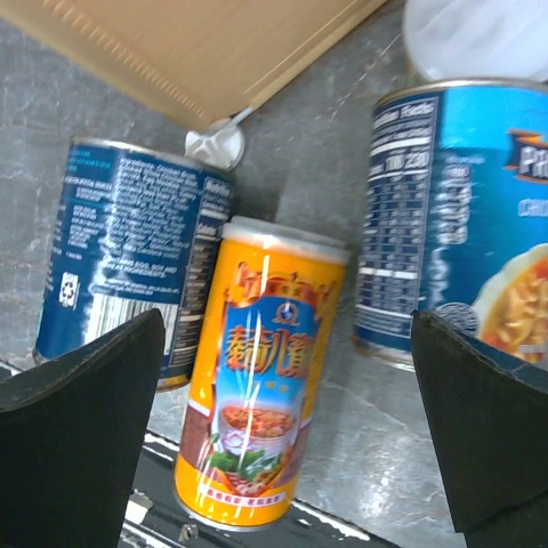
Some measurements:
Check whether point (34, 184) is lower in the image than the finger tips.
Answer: no
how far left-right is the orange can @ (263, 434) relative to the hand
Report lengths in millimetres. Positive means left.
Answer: 11
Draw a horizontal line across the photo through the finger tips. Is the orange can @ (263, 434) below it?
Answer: yes
